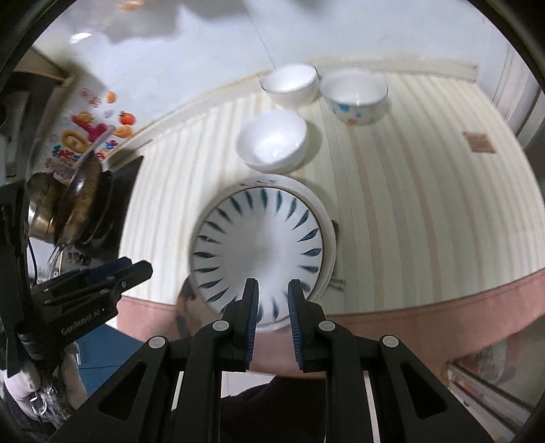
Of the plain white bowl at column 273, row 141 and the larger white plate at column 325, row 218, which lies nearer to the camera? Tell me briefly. The larger white plate is closer to the camera.
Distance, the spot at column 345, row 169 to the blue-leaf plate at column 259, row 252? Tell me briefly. It's about 176 mm.
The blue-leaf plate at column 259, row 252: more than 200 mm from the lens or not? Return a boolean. True
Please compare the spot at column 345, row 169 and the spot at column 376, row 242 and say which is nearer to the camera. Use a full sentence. The spot at column 376, row 242 is closer to the camera.
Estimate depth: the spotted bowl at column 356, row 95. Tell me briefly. Maybe 306 mm.
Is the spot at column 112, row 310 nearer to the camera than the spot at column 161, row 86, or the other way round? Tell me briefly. The spot at column 112, row 310 is nearer the lens.
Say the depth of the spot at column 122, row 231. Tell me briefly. 449 mm or so.
